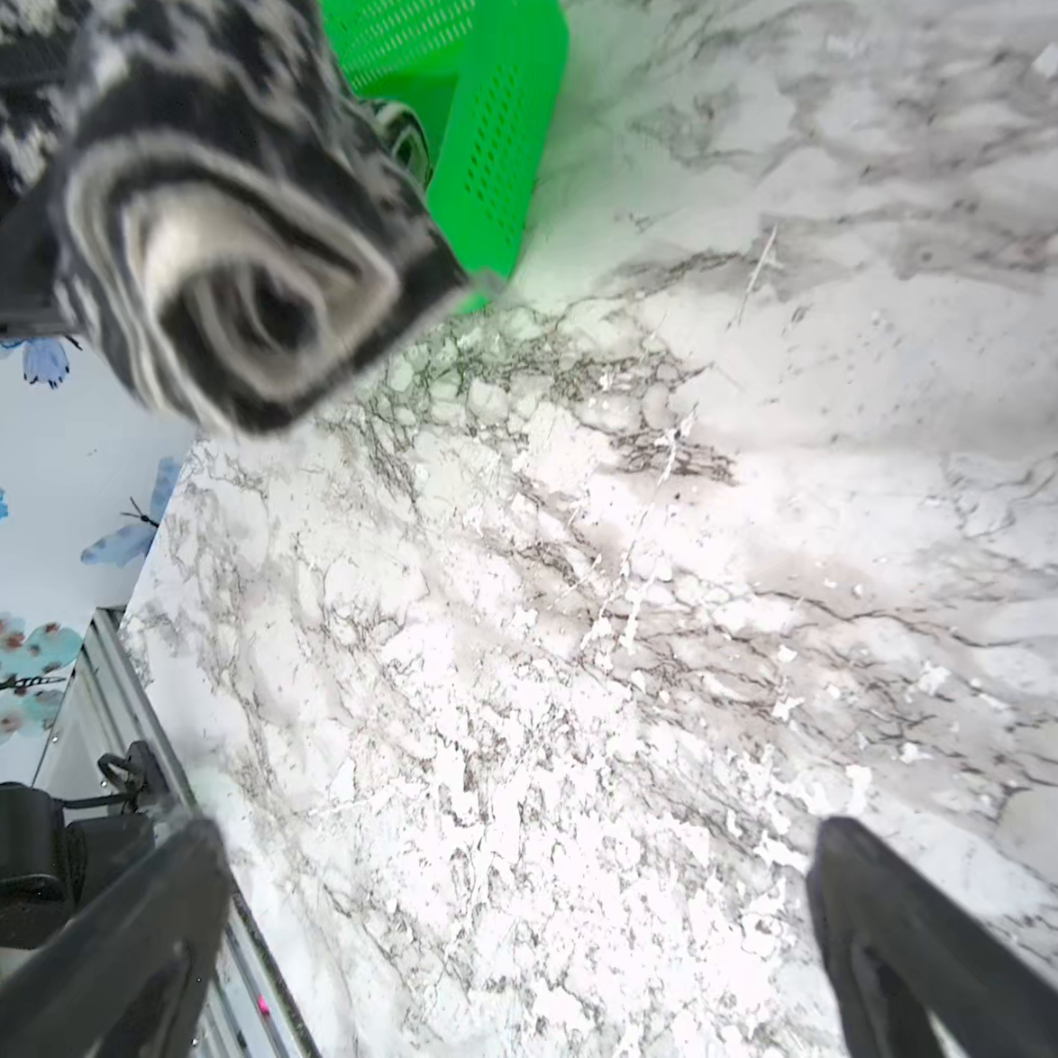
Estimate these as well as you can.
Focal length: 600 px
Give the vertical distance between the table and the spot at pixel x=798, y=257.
0.0 inches
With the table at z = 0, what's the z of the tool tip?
7.2 inches
